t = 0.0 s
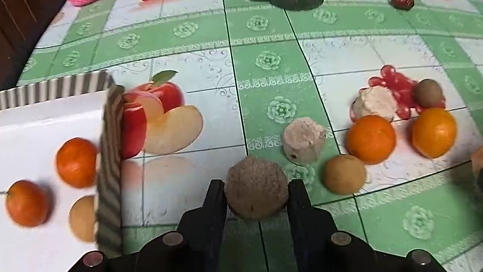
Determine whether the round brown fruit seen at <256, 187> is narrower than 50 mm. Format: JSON {"value": true}
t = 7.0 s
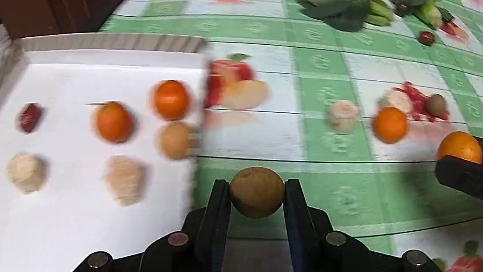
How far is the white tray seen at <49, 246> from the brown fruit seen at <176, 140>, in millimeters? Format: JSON {"value_mm": 122}
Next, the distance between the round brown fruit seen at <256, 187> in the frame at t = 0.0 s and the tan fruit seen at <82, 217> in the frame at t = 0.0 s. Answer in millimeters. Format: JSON {"value_mm": 96}
